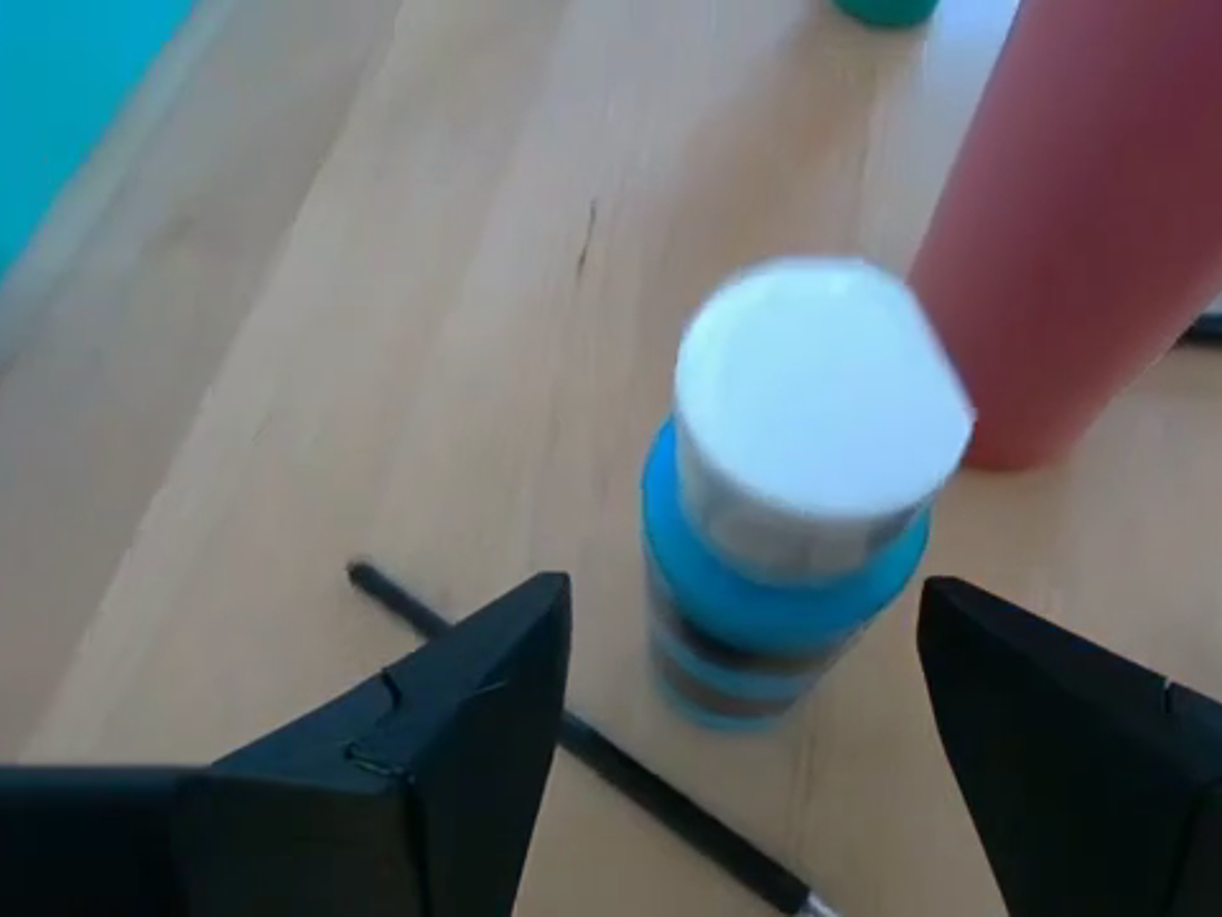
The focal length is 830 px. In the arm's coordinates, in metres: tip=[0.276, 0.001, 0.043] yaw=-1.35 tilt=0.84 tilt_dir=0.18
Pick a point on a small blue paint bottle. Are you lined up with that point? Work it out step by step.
Small blue paint bottle: pixel (793, 497)
Going straight down, the gripper lands at: (743, 610)
Gap right in the picture ≈ -0.001 m
Gap up in the picture ≈ -0.005 m (measured in the arm's xy plane; from this camera angle, the point appears above the landing spot)
Picture right, in the arm's axes = (cos(yaw), sin(yaw)) = (cos(-1.35), sin(-1.35)) = (0.219, -0.976)
Picture up, in the arm's axes = (-sin(yaw), cos(yaw)) = (0.976, 0.219)
Move = gap right * picture right + gap up * picture up = -0.001 * (0.219, -0.976) + (-0.005) * (0.976, 0.219) = (-0.005, 0.000) m
Target = tip + move = (0.276, 0.001) + (-0.005, 0.000) = (0.271, 0.001) m
Length of the move = sqrt((-0.005)^2 + 0.000^2) = 0.005 m
Lined up (within 0.02 m)? 0.005 < 0.02, so yes
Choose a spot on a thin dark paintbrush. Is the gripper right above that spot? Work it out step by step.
Thin dark paintbrush: pixel (584, 750)
Going straight down, the gripper lands at: (743, 610)
Gap right in the picture ≈ -0.023 m
Gap up in the picture ≈ -0.009 m
Picture right, in the arm's axes = (cos(yaw), sin(yaw)) = (cos(-1.35), sin(-1.35)) = (0.219, -0.976)
Picture up, in the arm's axes = (-sin(yaw), cos(yaw)) = (0.976, 0.219)
Move = gap right * picture right + gap up * picture up = -0.023 * (0.219, -0.976) + (-0.009) * (0.976, 0.219) = (-0.014, 0.020) m
Target = tip + move = (0.276, 0.001) + (-0.014, 0.020) = (0.262, 0.021) m
Length of the move = sqrt((-0.014)^2 + 0.020^2) = 0.024 m
Lined up (within 0.02 m)? 0.024 >= 0.02, so no
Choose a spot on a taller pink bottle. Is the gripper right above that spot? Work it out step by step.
Taller pink bottle: pixel (1169, 207)
Going straight down, the gripper lands at: (743, 610)
Gap right in the picture ≈ 0.057 m
Gap up in the picture ≈ 0.049 m
Picture right, in the arm's axes = (cos(yaw), sin(yaw)) = (cos(-1.35), sin(-1.35)) = (0.219, -0.976)
Picture up, in the arm's axes = (-sin(yaw), cos(yaw)) = (0.976, 0.219)
Move = gap right * picture right + gap up * picture up = 0.057 * (0.219, -0.976) + 0.049 * (0.976, 0.219) = (0.060, -0.045) m
Target = tip + move = (0.276, 0.001) + (0.060, -0.045) = (0.336, -0.044) m
Length of the move = sqrt(0.060^2 + (-0.045)^2) = 0.075 m
Lined up (within 0.02 m)? 0.075 >= 0.02, so no
